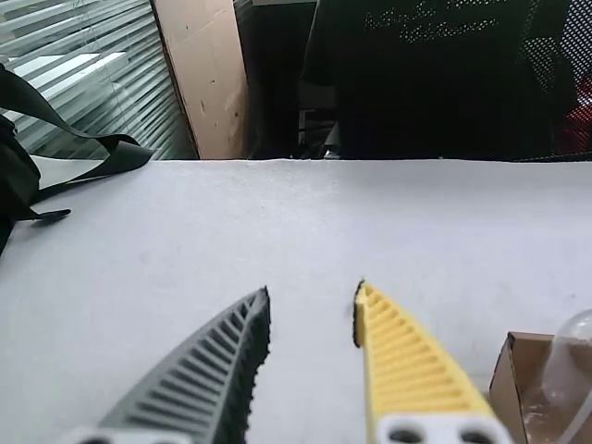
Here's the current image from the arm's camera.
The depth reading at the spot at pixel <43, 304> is 0.325m.
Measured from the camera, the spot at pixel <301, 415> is 0.236m away.
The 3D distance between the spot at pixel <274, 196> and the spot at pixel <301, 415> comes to 0.227m.
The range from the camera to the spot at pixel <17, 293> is 0.337m.
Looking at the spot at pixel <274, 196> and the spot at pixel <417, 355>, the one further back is the spot at pixel <274, 196>.
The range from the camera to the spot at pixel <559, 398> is 0.172m.
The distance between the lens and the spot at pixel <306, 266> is 0.331m.
